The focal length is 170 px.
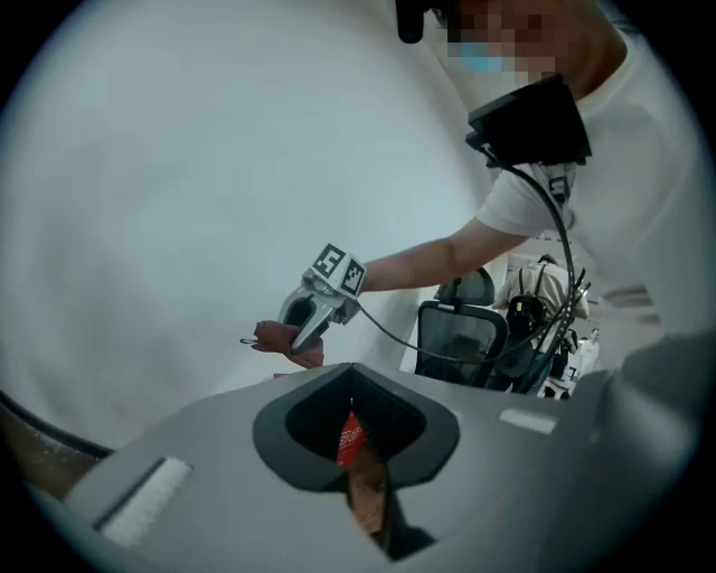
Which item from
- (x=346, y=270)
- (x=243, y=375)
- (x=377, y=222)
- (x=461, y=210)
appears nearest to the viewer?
(x=346, y=270)

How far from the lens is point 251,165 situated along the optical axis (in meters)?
0.306

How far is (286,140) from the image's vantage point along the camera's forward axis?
339mm

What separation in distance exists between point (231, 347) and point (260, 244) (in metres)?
0.263

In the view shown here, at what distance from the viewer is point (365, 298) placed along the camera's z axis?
0.590 m

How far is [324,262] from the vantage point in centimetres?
28.4

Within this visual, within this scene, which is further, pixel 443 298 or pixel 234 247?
pixel 443 298

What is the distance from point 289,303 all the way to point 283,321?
0.115 ft

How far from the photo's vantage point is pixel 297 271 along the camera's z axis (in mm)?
428

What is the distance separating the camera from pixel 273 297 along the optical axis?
0.399 metres

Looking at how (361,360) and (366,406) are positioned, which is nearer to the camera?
(366,406)

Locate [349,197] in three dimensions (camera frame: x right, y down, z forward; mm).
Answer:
(-25, -277, 493)

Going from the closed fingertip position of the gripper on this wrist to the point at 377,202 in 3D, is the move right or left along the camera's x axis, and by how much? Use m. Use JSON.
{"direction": "right", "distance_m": 0.063}

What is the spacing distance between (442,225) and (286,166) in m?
0.839

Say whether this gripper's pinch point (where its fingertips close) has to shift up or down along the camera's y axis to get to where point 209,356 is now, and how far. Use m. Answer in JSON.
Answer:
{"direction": "down", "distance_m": 0.118}

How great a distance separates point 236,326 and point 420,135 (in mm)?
1132

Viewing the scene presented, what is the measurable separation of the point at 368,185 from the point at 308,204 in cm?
24.3

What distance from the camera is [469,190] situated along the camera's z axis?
111.1 cm

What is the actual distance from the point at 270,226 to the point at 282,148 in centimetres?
21.1

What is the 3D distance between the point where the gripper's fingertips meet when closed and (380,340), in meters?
0.606

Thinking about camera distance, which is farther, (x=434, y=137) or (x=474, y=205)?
(x=474, y=205)

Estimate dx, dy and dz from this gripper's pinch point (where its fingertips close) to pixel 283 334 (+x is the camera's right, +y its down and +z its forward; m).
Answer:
(-0.118, 0.019, 0.125)

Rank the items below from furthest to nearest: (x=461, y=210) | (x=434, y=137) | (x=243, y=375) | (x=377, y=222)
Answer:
1. (x=461, y=210)
2. (x=434, y=137)
3. (x=377, y=222)
4. (x=243, y=375)

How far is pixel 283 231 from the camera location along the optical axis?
1.279ft

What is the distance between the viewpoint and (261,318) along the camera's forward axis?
38.6 cm

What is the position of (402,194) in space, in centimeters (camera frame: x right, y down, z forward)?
(18.6, -38.4, 64.3)

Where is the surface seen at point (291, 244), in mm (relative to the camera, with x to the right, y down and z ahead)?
(-169, -106, 408)
